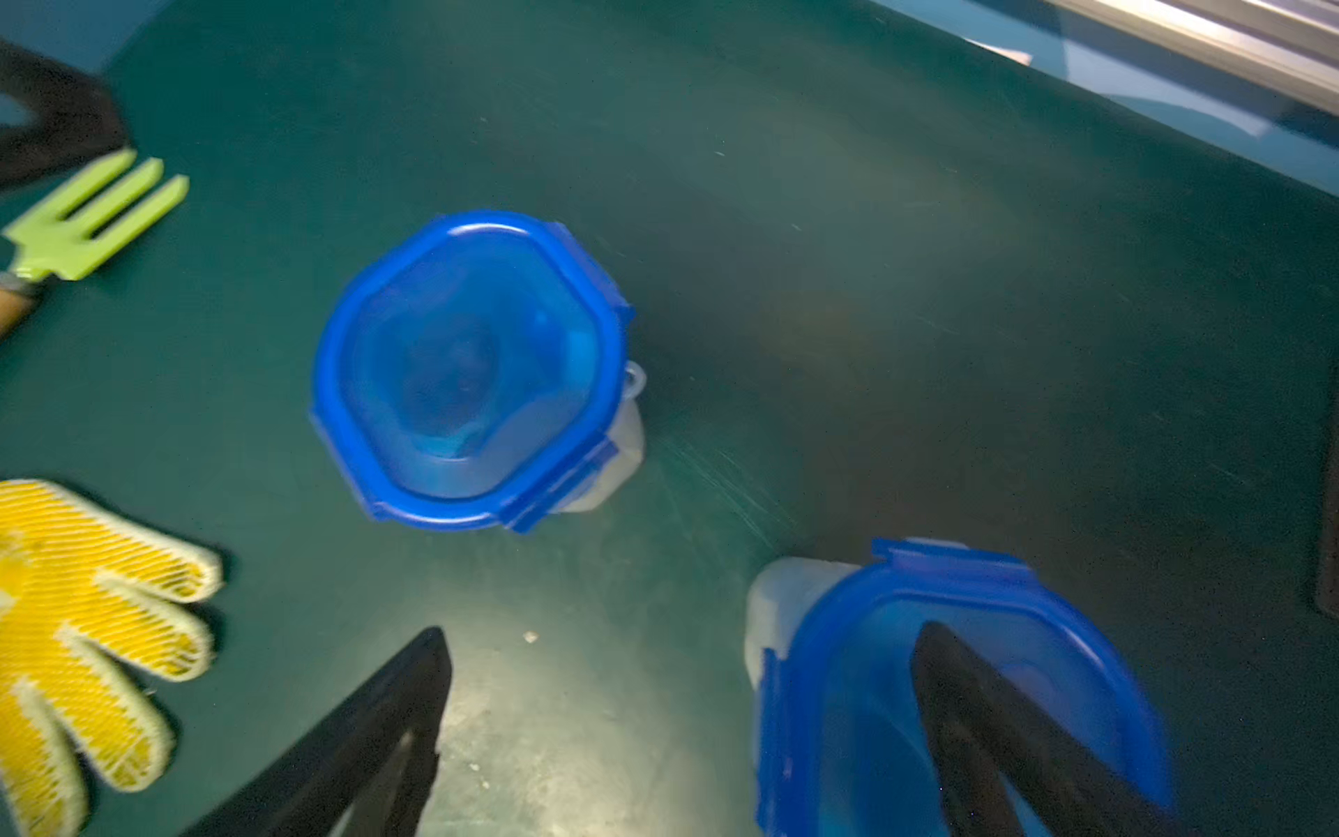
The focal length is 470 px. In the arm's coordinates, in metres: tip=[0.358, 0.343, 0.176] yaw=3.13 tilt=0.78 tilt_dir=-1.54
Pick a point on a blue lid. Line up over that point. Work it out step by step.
Blue lid: at (471, 350)
Spot straight below the gripper: (685, 595)
Gap right in the image ≈ -0.062 m
Gap up in the image ≈ 0.072 m
Image right, in the arm's axes = (cos(yaw), sin(yaw)) = (cos(3.13), sin(3.13)) = (-1.000, 0.012)
Image up, in the arm's axes = (-sin(yaw), cos(yaw)) = (-0.012, -1.000)
Move = gap right × image right + gap up × image up = -0.062 × (-1.000, 0.012) + 0.072 × (-0.012, -1.000) = (0.061, -0.073) m
Goal = tip + move = (0.358, 0.343) + (0.061, -0.073) = (0.419, 0.270) m
Length of the move = √(0.061² + (-0.073)²) = 0.095 m
Lined up already (within 0.02 m)? 0.095 ≥ 0.02, so no
